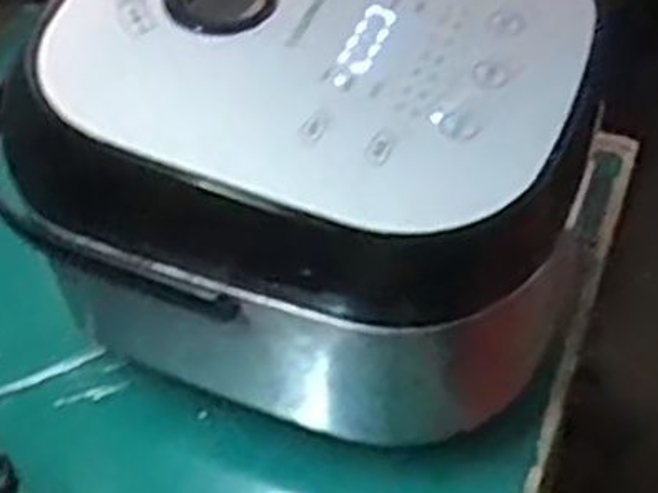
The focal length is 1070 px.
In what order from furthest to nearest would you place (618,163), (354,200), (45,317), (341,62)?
1. (618,163)
2. (45,317)
3. (341,62)
4. (354,200)

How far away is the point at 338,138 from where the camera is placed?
527 mm

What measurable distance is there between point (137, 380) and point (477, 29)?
336mm

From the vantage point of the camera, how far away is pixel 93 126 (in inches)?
20.75

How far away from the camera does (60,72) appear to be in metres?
0.55

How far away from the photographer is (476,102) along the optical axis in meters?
0.54

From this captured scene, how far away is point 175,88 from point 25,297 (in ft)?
0.98

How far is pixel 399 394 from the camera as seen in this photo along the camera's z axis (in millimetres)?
606

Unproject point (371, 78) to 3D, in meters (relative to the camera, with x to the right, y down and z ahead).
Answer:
(0.022, -0.087, 0.552)

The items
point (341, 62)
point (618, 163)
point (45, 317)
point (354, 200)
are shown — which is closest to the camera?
point (354, 200)

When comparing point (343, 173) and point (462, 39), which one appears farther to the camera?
point (462, 39)

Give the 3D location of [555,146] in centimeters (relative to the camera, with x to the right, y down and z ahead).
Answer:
(11.1, -4.9, 52.6)

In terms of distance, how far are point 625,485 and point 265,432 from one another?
1.33m

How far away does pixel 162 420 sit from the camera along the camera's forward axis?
2.421 feet

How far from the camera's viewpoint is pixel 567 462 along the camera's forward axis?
1912 millimetres

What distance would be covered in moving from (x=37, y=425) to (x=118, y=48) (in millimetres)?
296

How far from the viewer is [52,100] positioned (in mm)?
539

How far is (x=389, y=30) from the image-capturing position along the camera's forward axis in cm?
57.2

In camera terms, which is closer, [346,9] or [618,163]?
[346,9]

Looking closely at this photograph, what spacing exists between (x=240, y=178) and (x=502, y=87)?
0.484 ft

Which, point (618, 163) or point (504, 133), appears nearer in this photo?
point (504, 133)

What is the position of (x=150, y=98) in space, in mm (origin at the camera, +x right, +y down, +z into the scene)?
(-91, -76, 543)

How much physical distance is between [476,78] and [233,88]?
0.414ft
